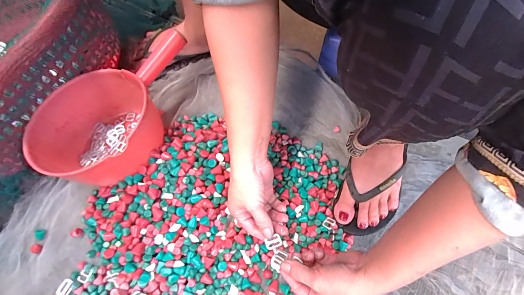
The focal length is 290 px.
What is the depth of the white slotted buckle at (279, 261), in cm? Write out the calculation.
Edges: (282, 251), (273, 270)
True size: about 2.8 cm
Apparent size = sqrt((282 - 273)^2 + (270 - 251)^2) = 21 px
Distance = focal length * true size / apparent size = 290 * 2.8 / 21 = 38.7 cm
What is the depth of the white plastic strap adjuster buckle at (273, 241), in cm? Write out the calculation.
Edges: (265, 246), (281, 238)
True size: about 2.4 cm
Apparent size = sqrt((281 - 265)^2 + (246 - 238)^2) = 18 px
Distance = focal length * true size / apparent size = 290 * 2.4 / 18 = 38.7 cm
